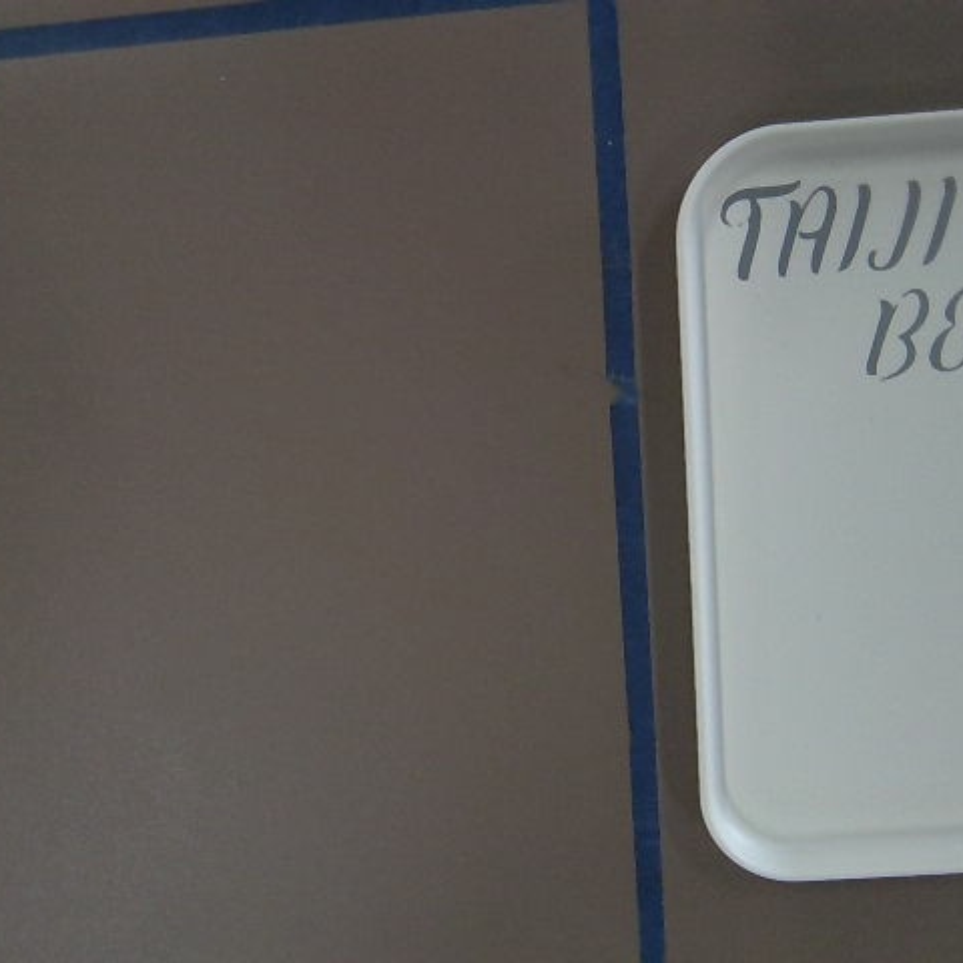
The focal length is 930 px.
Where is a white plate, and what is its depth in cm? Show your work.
Pixel: (893, 430)
Opposite edges: (887, 117), (887, 873)
Apparent span = 873 - 117 = 756 px
Actual span: about 26.9 cm
Depth = focal length * actual span / apparent span = 930 * 26.9 / 756 = 33.1 cm
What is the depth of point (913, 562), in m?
0.332
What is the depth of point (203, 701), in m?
0.356
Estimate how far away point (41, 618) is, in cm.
35.4
